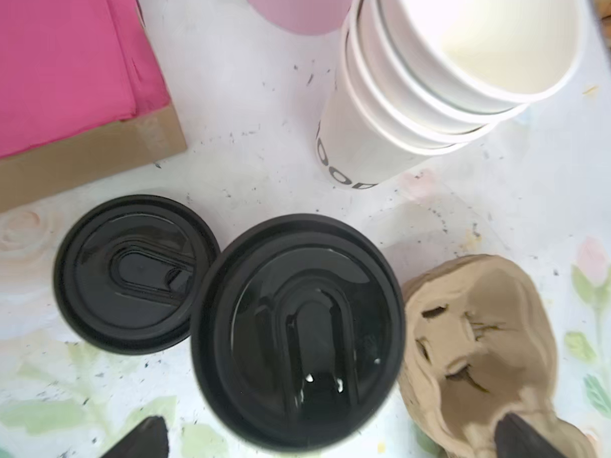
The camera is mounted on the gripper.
Which direction would be a mistaken instruction for sliding from the spare lid at [134, 273] over to the black lid at [295, 330] in this image, right or left?
(A) left
(B) right
=> A
To shift a digital zoom from framing the spare lid at [134, 273] to framing the black lid at [295, 330], which horizontal direction must the view pan in the image, right or left?
(A) left
(B) right
=> B
A robot reported the spare lid at [134, 273] as the less distant object compared with the black lid at [295, 330]. Was that report accurate?
(A) no
(B) yes
=> A
Would the part of the cardboard box at [20, 190] be in the half of this photo touching the neighbouring image if the neighbour went on the right?
(A) yes
(B) no
=> B
